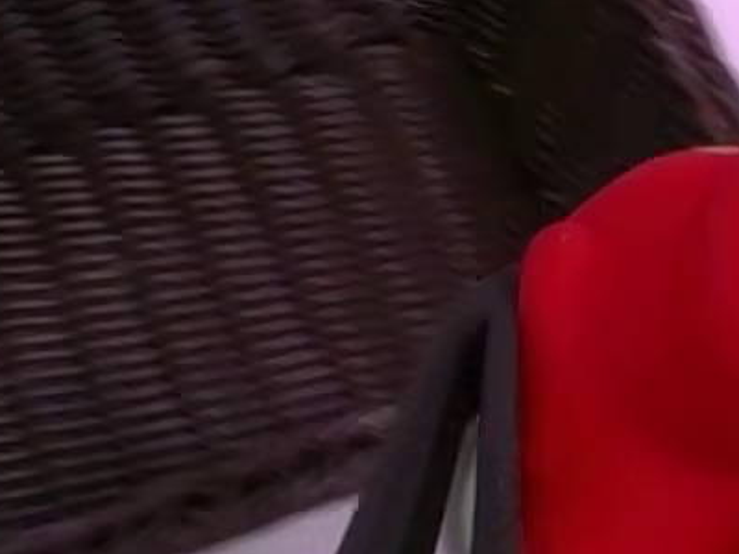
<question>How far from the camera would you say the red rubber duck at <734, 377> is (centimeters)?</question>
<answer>The red rubber duck at <734, 377> sits about 8.8 centimeters away.</answer>
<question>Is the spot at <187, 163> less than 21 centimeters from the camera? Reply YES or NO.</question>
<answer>NO</answer>
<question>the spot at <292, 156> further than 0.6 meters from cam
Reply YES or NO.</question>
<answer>NO</answer>
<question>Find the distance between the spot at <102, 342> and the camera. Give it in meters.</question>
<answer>It's roughly 0.367 meters from the lens.</answer>
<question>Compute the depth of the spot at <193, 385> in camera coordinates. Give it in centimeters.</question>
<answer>That's 35.8 centimeters.</answer>
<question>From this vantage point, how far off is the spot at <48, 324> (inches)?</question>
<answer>That's 14.6 inches.</answer>
